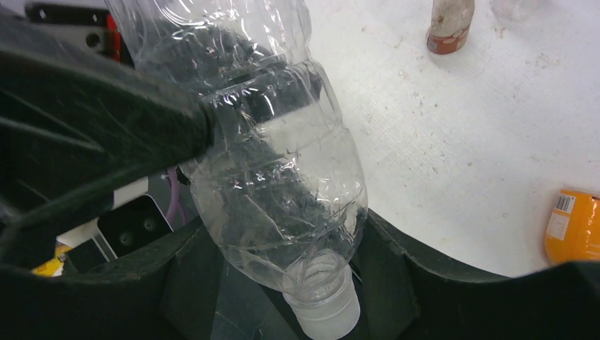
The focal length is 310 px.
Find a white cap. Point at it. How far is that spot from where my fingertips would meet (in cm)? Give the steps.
Where the fingertips would meet: at (291, 207), depth: about 14.9 cm
White cap: at (327, 318), depth: about 13.2 cm
Forward = object depth - fingertip depth = 13.2 - 14.9 = -1.7 cm
Right of the fingertips: about 1.6 cm
Down from the fingertips: about 4.6 cm
Total distance = sqrt(forward^2 + right^2 + down^2) = sqrt((-1.7)^2 + 1.6^2 + 4.6^2) = 5.2 cm
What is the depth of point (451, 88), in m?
0.433
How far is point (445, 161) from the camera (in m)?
0.429
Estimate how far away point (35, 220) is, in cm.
10.1
